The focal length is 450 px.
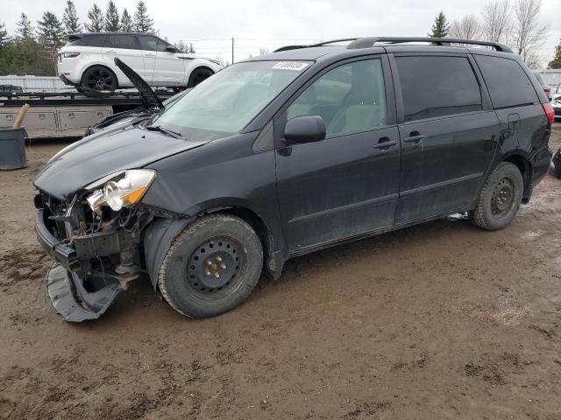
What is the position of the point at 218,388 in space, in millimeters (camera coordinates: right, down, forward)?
(-346, 1003, 2520)

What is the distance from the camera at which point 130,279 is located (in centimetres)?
303

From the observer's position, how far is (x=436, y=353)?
2.81 metres

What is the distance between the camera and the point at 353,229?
376 centimetres

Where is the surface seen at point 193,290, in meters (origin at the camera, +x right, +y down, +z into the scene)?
(-0.61, 0.56, 3.13)

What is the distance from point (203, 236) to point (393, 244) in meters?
2.28

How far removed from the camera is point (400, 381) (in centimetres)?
256

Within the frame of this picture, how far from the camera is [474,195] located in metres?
4.62

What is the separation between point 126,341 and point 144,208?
0.89 metres

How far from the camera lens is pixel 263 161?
321cm

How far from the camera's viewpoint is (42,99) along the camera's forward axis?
11.2 metres

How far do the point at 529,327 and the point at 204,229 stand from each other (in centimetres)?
234

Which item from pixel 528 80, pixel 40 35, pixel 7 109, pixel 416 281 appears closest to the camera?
pixel 416 281

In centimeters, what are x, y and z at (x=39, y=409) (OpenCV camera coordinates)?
(-126, 105, 236)

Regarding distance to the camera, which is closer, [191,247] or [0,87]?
[191,247]

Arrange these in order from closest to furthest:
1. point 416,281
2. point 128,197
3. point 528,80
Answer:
point 128,197, point 416,281, point 528,80

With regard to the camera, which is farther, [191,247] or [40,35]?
[40,35]

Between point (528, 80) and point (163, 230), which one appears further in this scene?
point (528, 80)

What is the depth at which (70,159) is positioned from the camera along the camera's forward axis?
3.48 metres

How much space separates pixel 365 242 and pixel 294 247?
54.0 inches

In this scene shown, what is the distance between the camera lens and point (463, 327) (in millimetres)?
3102

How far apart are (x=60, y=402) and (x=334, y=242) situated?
2211mm

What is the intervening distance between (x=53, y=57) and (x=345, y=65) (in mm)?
54398
